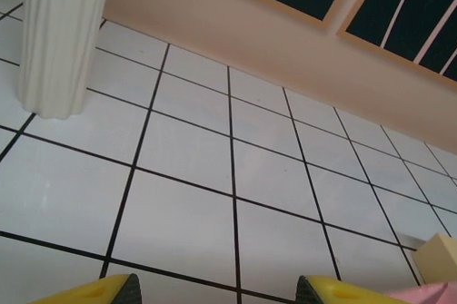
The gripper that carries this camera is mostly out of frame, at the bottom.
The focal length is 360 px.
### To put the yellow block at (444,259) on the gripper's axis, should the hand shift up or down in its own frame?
down

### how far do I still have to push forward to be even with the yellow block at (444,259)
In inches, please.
approximately 7.9 inches

